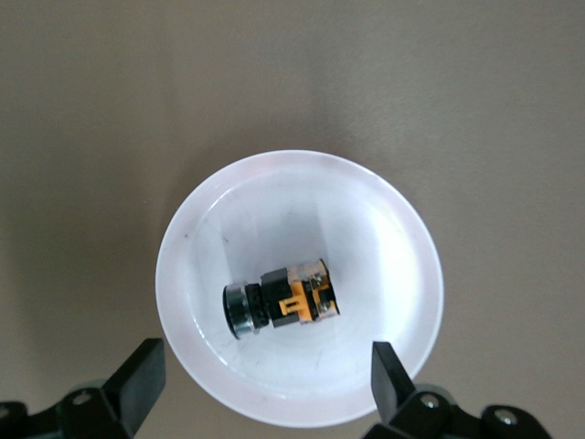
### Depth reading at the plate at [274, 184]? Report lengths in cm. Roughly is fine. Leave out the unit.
23

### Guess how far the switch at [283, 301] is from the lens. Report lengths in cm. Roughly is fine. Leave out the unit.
21

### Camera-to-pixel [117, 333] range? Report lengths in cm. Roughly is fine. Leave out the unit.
26

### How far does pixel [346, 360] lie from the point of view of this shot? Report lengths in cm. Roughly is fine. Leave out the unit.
25

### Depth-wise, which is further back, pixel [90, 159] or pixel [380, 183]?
pixel [90, 159]

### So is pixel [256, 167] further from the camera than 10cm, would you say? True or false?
true

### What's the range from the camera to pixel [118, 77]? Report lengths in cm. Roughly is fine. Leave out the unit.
23

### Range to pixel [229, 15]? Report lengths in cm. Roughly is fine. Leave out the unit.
22

